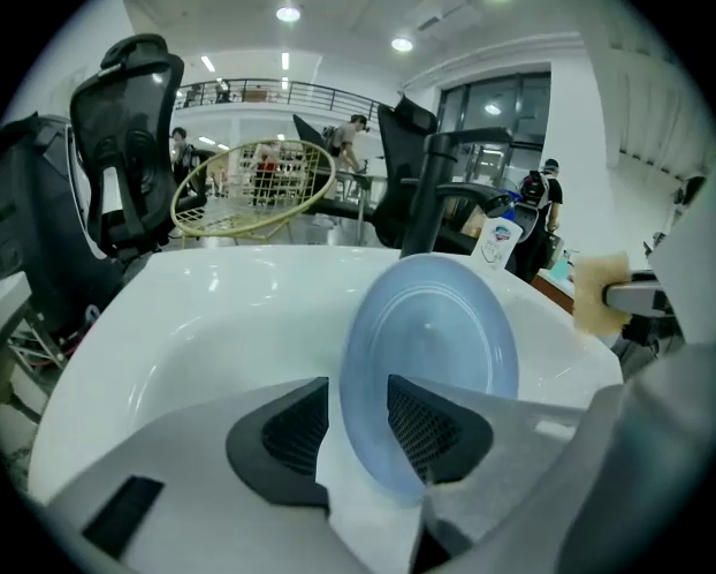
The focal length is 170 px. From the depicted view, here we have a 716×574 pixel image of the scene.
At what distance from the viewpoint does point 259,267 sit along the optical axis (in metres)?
0.168

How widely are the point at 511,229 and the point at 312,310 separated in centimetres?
35.8

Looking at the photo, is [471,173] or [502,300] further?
[471,173]

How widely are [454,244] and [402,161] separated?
469mm

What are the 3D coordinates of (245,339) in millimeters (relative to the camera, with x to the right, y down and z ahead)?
(-92, 43, 124)

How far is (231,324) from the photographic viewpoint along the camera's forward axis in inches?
4.53

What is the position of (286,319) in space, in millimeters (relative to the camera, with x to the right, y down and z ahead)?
(-62, 28, 141)

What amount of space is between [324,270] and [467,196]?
166mm

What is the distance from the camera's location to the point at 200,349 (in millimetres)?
96

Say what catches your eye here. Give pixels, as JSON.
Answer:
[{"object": "blue plate", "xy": [432, 362]}]

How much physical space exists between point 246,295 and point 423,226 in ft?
0.663

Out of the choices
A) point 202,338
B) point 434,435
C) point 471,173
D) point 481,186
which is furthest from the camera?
point 471,173

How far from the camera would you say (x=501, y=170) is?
8.025 feet

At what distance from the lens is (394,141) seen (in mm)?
645

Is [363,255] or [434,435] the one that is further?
[363,255]

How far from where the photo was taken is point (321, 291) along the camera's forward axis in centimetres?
16.5

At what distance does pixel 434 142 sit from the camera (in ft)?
0.497

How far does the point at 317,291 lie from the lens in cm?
16.4
